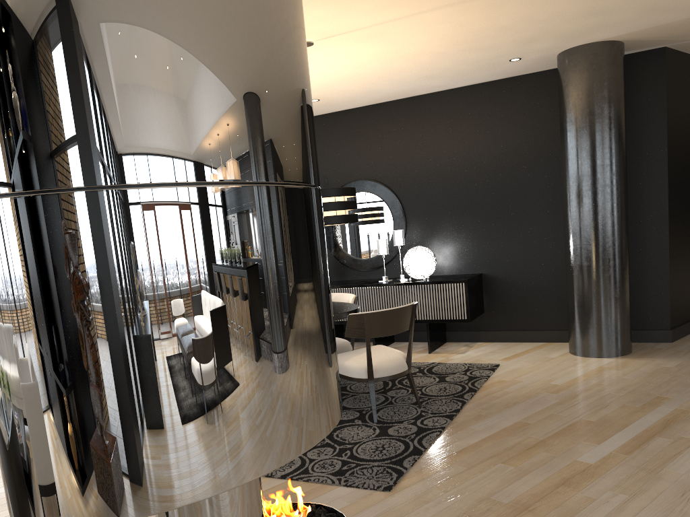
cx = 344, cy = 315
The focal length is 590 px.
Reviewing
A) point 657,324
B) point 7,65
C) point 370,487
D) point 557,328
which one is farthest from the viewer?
point 557,328

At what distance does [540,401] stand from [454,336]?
2394 millimetres

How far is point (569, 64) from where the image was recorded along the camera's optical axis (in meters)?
5.17

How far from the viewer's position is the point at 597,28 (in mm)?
4640

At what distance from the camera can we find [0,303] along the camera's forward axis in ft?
3.33

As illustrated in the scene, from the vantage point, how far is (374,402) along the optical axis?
4188 mm

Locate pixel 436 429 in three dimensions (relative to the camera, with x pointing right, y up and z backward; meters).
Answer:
(0.60, -0.75, -3.94)

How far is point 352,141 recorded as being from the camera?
271 inches

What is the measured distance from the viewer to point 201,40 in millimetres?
1088

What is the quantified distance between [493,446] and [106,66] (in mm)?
3143

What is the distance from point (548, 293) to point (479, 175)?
56.7 inches

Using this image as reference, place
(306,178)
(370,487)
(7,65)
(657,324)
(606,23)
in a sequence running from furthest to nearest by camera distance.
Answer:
(657,324)
(606,23)
(370,487)
(306,178)
(7,65)

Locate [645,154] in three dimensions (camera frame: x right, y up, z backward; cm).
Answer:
(282, 151, -559)

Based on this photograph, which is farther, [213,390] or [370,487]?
[370,487]

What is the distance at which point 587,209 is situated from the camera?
5.26 m

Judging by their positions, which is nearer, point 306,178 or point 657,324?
point 306,178

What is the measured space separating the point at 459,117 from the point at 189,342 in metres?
5.82

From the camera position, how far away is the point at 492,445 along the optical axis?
3599 mm

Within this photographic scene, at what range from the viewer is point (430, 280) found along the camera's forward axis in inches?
244

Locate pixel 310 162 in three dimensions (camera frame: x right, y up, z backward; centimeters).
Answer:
(-8, 36, -140)

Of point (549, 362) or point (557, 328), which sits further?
point (557, 328)

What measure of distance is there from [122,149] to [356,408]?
3.70m

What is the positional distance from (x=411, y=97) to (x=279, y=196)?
5712 mm
